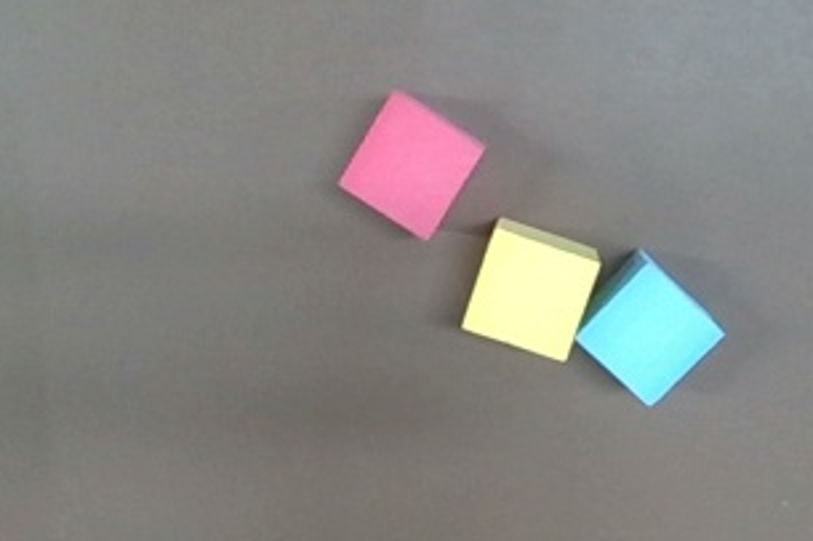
<question>Width of the blue cube at (x=649, y=334) please. Give it in millimetres.</question>
<answer>Approximately 68 millimetres.</answer>
<question>Any idea how wide the red-pink block at (x=414, y=163) is? Give it in millimetres.</question>
<answer>Probably around 58 millimetres.</answer>
<question>Would you mind estimating how wide the yellow block at (x=537, y=275) is? Give it in millimetres.</question>
<answer>61 millimetres or so.</answer>
